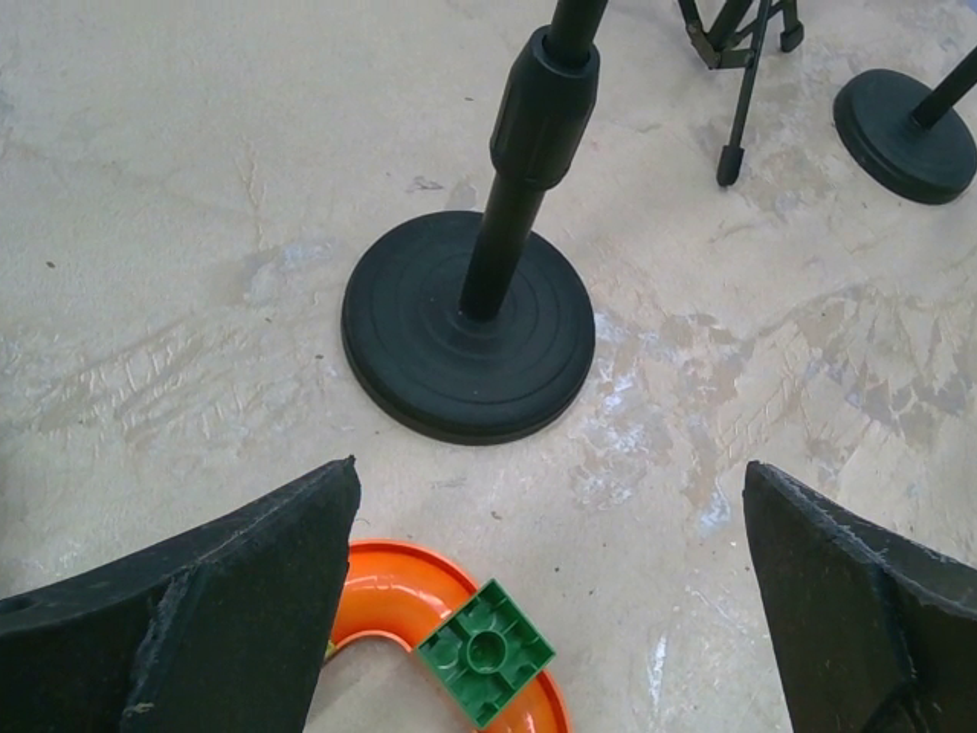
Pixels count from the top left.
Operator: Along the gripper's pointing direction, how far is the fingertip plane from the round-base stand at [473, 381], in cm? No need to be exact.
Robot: 9 cm along the approach axis.
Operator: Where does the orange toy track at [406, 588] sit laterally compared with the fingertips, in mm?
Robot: 55 mm left or so.
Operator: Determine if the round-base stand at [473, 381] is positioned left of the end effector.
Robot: Yes.
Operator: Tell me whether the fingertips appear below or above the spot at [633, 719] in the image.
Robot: The fingertips appear above the spot at [633, 719] in the image.
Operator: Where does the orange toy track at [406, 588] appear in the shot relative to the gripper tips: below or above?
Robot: The orange toy track at [406, 588] appears below the gripper tips in the shot.
